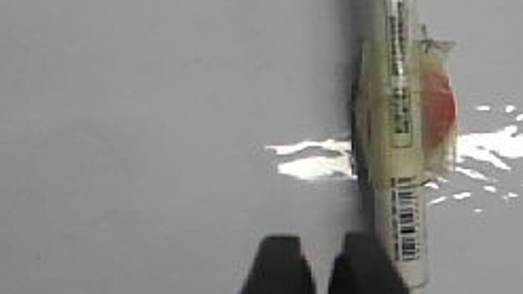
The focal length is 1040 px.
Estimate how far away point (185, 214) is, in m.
0.31
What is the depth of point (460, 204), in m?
0.32
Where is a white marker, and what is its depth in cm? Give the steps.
Position in the image: (390, 62)
Edges: (365, 95), (420, 93)
Size in pixels = √((420 - 365)² + (95 - 93)²) = 55 px
Real size ≈ 1.6 cm
Distance = focal length × real size / size in pixels = 1040 × 1.6 / 55 = 30.3 cm
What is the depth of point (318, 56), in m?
0.32
